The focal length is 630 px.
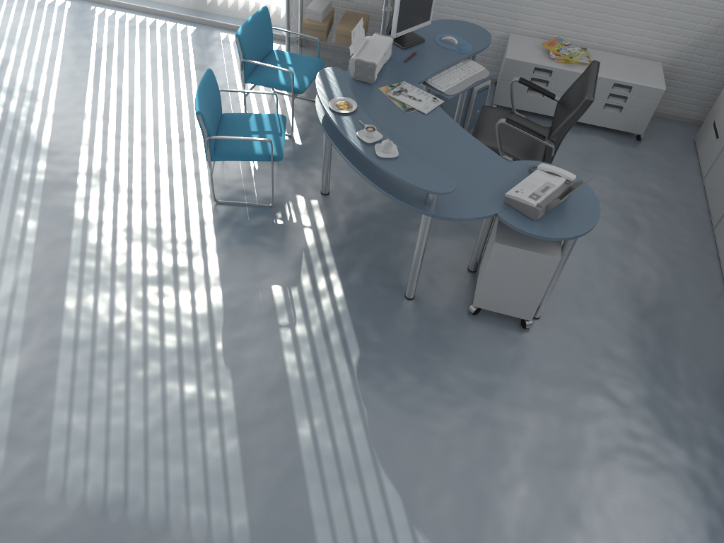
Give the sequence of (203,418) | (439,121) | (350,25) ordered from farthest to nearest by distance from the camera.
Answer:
(350,25) → (439,121) → (203,418)

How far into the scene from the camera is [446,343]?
11.8 feet

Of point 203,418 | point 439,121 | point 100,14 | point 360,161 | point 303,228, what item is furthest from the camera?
point 100,14

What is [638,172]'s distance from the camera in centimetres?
483

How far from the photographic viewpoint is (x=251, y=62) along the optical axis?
4408 mm

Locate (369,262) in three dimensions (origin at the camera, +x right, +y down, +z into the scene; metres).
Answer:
(0.05, -0.06, 3.96)

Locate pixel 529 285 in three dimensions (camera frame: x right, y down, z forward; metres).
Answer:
(0.92, 0.08, 3.46)

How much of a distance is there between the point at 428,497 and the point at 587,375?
1199 mm

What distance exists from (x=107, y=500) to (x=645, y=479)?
8.47ft

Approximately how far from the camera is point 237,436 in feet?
10.2

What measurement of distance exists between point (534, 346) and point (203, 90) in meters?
2.53

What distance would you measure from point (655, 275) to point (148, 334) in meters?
3.18

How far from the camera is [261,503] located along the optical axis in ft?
9.46

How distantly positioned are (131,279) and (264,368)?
101 centimetres

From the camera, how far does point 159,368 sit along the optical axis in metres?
3.31

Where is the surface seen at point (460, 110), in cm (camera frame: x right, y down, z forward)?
(75, -122, 477)

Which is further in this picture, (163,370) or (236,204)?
(236,204)

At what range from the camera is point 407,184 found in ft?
10.2

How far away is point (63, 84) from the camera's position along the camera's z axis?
16.3 feet

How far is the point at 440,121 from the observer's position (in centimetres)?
374

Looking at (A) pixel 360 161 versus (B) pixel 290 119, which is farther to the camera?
(B) pixel 290 119

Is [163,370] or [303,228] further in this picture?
[303,228]

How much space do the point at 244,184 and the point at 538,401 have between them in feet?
7.86
